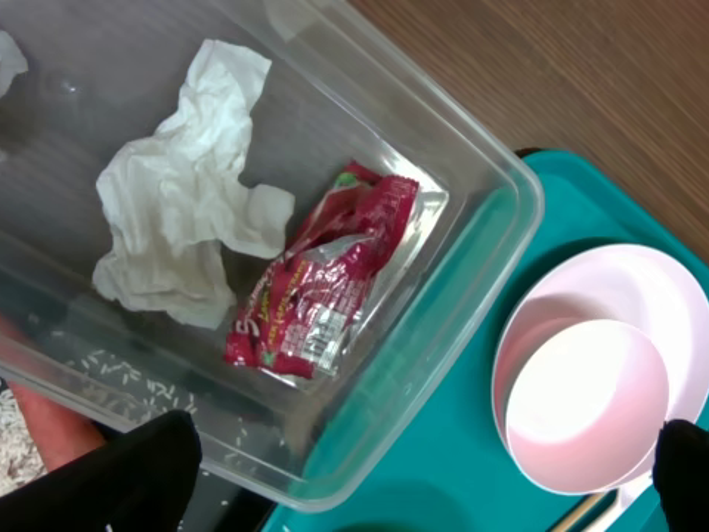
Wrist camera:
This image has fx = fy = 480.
Query: If the robot picked up the teal tray at pixel x=445, y=485, which horizontal direction would it need to carry it to reach the white napkin at pixel x=179, y=206?
Result: left
Query: To line up with the shiny red snack wrapper, does the gripper go right or left?
Result: left
Query: Would the fingertips go beyond being level with the teal tray at pixel x=445, y=485 if the gripper moved 400 mm the way it points?
Result: yep
Query: The shiny red snack wrapper remains still. In the picture, must the white napkin at pixel x=179, y=206 travel down or up to get to it?
Result: down
Query: With respect to the teal tray at pixel x=445, y=485, does the white napkin at pixel x=179, y=206 appear down or up in the frame?
Result: up
